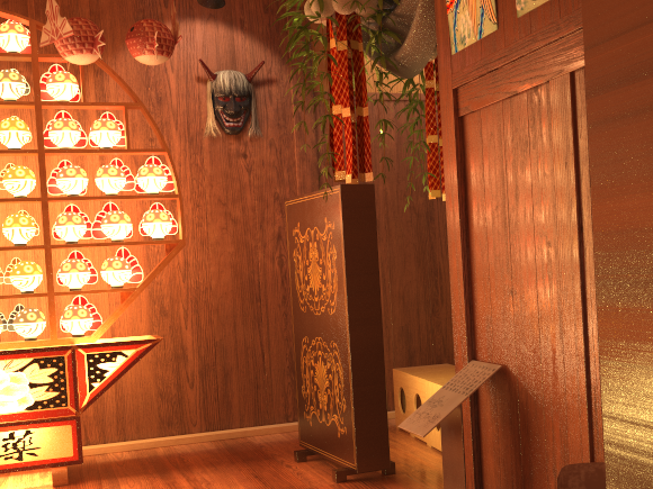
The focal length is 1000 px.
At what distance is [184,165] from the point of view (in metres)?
5.66

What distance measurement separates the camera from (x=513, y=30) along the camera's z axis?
2964 mm

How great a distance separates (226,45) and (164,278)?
1.34 meters

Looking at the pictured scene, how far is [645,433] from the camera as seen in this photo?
350 mm

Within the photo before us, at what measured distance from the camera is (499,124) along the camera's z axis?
10.3 feet

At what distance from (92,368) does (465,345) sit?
2.04 metres

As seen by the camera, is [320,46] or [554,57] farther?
[320,46]

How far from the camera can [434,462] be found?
4452 mm

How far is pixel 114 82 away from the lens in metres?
5.58

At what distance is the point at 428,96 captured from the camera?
202 inches

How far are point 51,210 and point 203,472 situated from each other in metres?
1.69

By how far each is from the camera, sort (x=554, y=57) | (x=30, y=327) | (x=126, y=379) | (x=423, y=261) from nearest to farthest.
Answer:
(x=554, y=57) < (x=30, y=327) < (x=126, y=379) < (x=423, y=261)

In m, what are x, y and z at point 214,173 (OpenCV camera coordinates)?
(-0.61, -0.39, 5.69)

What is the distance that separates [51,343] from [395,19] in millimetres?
2190

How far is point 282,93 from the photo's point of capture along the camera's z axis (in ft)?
19.0

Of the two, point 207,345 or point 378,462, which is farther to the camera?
point 207,345

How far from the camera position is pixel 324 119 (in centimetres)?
417

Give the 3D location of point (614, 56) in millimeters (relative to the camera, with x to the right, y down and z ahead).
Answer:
(106, -70, 361)

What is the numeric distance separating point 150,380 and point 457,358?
250 centimetres

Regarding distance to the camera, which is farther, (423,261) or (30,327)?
(423,261)

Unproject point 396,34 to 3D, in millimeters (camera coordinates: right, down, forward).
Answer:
(294, -872, 4170)

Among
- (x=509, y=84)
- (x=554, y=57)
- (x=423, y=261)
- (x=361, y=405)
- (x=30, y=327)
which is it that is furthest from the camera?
(x=423, y=261)

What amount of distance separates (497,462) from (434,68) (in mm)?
2732
